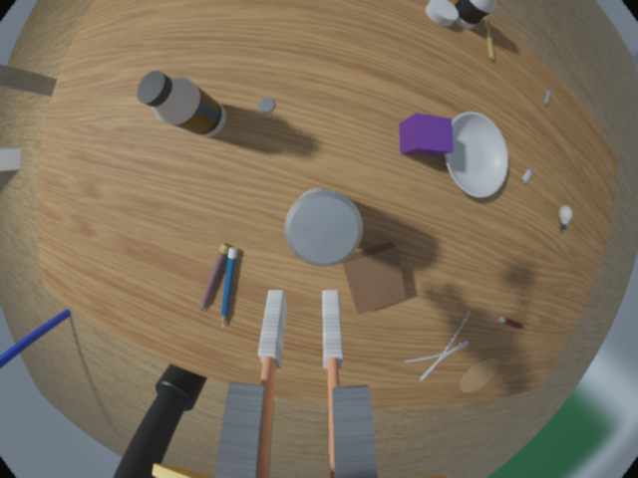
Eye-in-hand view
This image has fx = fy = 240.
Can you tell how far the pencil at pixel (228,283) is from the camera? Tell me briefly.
296 mm or so.
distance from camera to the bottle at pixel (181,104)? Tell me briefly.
Somewhere near 164 mm.
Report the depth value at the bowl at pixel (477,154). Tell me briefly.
I'd estimate 270 mm.
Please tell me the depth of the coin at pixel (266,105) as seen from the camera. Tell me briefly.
That's 254 mm.
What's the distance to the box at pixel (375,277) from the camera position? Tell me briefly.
It's roughly 279 mm from the lens.
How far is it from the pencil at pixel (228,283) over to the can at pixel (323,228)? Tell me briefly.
It comes to 196 mm.
